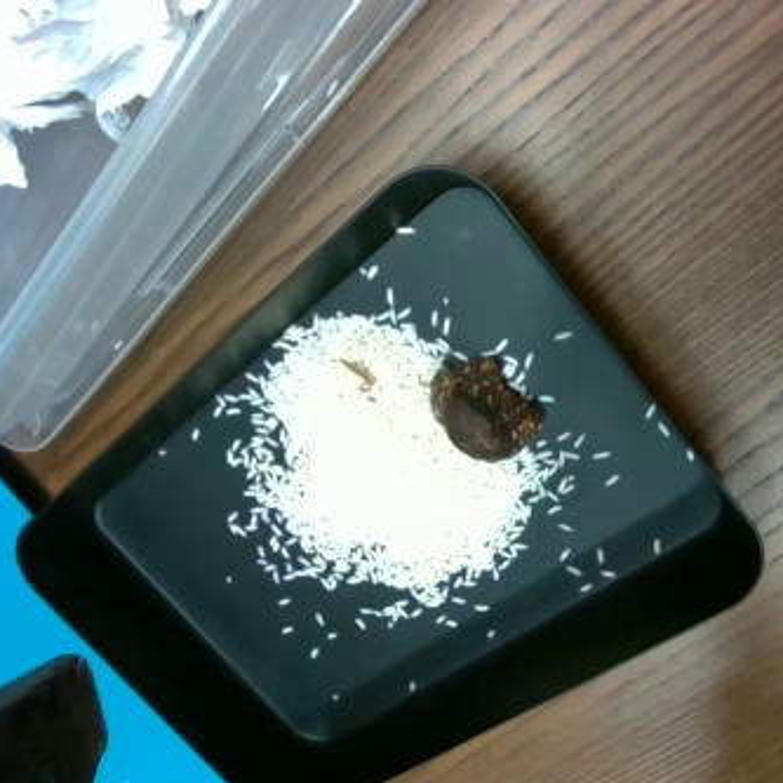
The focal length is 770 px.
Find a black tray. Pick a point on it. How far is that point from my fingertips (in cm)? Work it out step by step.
Where the fingertips would meet: at (459, 700), depth ≈ 9.5 cm
Black tray: at (309, 727), depth ≈ 38.6 cm
Ahead = object depth − fingertip depth = 38.6 − 9.5 = 29.1 cm
Right of the fingertips ≈ -7.7 cm
Down from the fingertips ≈ 12.1 cm
Total distance = √(ahead² + right² + down²) = √(29.1² + (-7.7)² + 12.1²) = 32.4 cm
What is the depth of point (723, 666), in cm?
32.6
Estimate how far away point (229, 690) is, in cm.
37.8
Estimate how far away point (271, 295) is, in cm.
30.5
